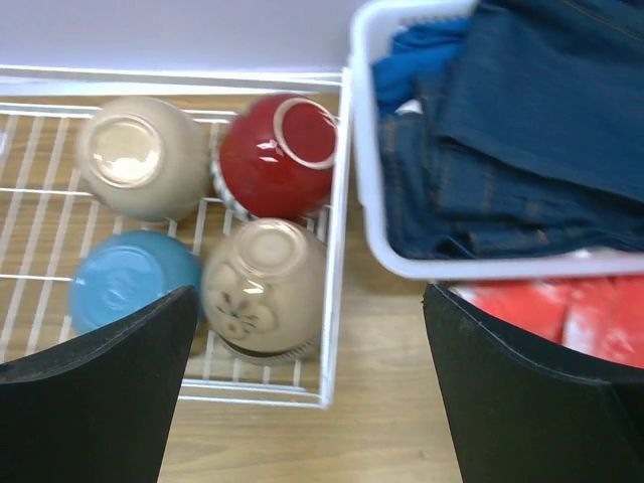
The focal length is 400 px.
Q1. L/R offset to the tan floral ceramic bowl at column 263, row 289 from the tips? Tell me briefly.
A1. Approximately 3.6 cm to the left.

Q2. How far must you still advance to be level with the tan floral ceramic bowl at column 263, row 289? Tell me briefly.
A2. 7.3 cm ahead.

